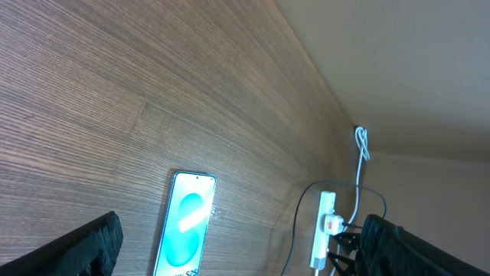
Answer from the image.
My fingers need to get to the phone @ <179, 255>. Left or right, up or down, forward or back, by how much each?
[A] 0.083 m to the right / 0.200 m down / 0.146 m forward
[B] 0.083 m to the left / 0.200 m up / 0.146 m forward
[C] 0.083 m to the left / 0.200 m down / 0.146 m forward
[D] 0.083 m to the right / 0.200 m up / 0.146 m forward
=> [C] 0.083 m to the left / 0.200 m down / 0.146 m forward
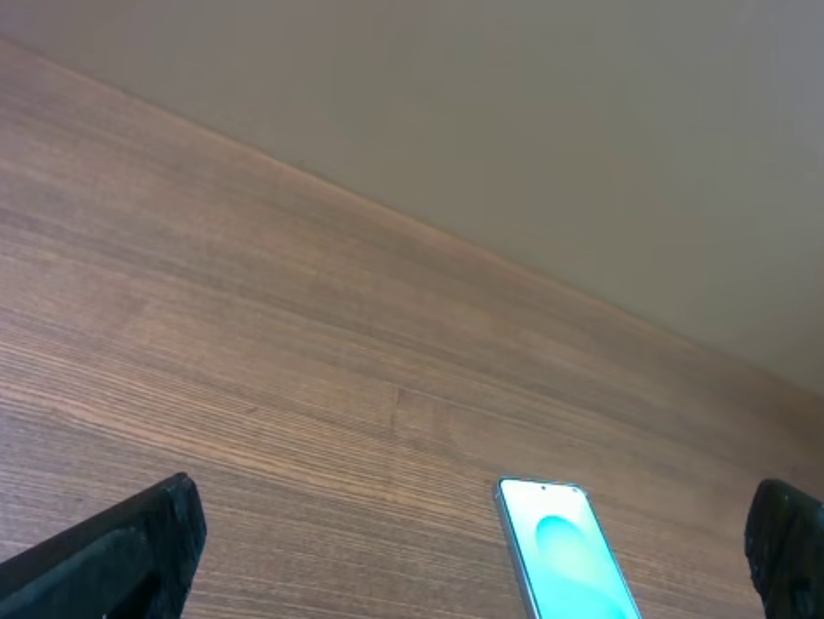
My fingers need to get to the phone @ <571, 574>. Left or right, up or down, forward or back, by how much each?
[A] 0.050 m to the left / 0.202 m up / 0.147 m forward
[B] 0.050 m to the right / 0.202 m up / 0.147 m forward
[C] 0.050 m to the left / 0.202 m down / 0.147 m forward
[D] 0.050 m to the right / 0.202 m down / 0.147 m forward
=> [D] 0.050 m to the right / 0.202 m down / 0.147 m forward
